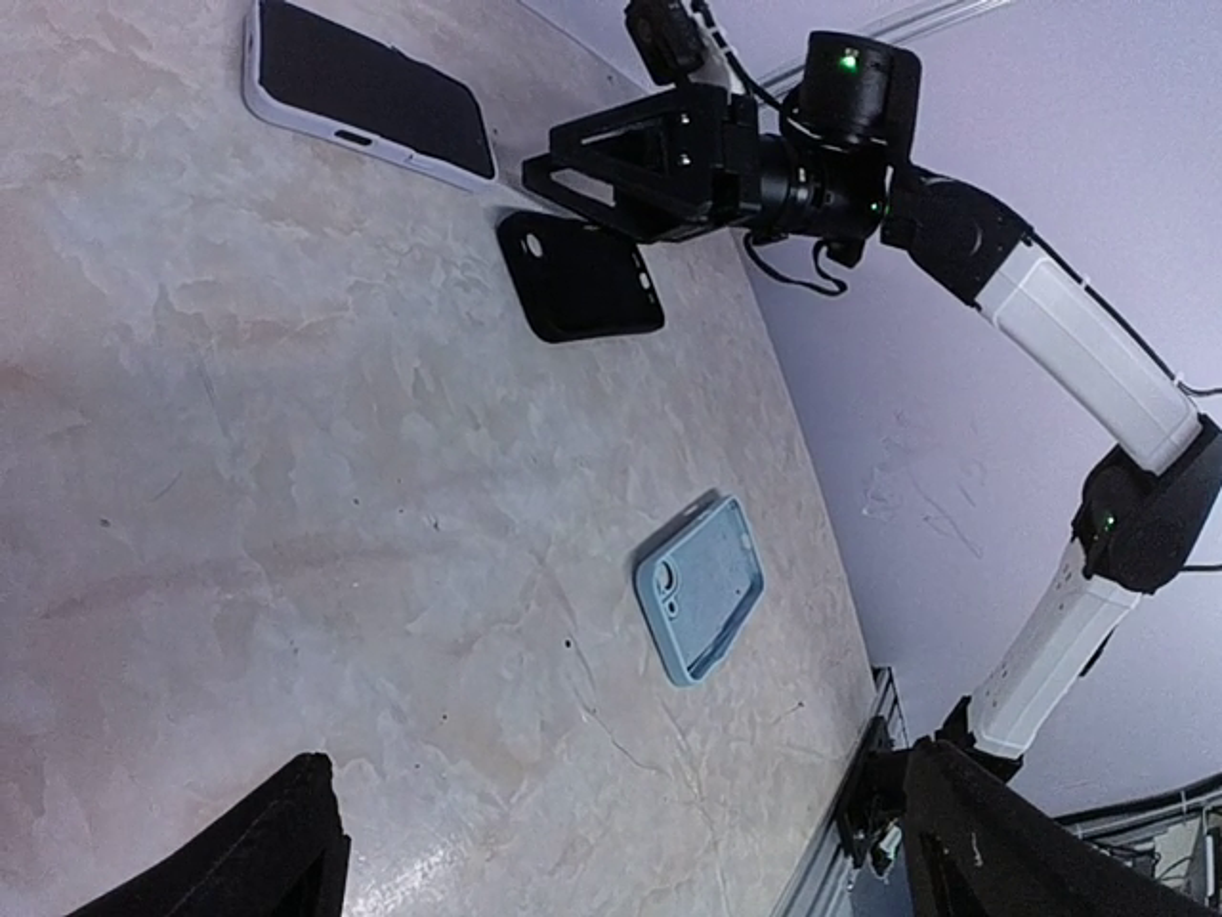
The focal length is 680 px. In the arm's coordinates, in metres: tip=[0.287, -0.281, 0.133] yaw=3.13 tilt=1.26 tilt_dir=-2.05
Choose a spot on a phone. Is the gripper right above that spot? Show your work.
Phone: at (319, 77)
Spot straight below the gripper: (255, 785)
Offset right in the picture ≈ -0.066 m, after correcting for the viewing angle (in raw pixels, the point is right of the landing spot)
Offset up in the picture ≈ 0.263 m
Picture right, in the arm's axes = (cos(yaw), sin(yaw)) = (cos(3.13), sin(3.13)) = (-1.000, 0.012)
Picture up, in the arm's axes = (-sin(yaw), cos(yaw)) = (-0.012, -1.000)
Move = offset right · picture right + offset up · picture up = -0.066 · (-1.000, 0.012) + 0.263 · (-0.012, -1.000) = (0.063, -0.264) m
Target = tip + move = (0.287, -0.281) + (0.063, -0.264) = (0.350, -0.545) m
Distance to move = √(0.063² + (-0.264)²) = 0.271 m
Lined up (within 0.02 m)? 0.271 ≥ 0.02, so no
